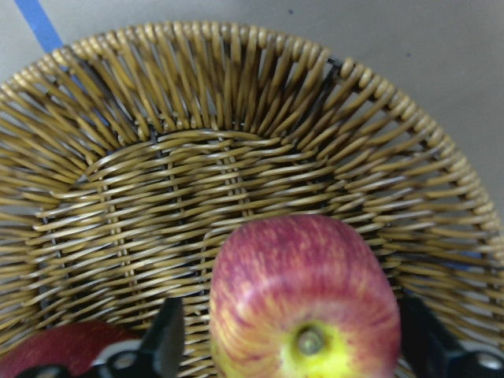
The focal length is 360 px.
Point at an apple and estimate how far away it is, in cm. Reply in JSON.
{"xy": [303, 303], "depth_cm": 10.5}
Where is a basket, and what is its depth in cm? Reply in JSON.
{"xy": [153, 137], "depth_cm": 15.8}
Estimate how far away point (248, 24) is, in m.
0.154
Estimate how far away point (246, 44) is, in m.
0.132
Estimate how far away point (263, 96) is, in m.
0.147
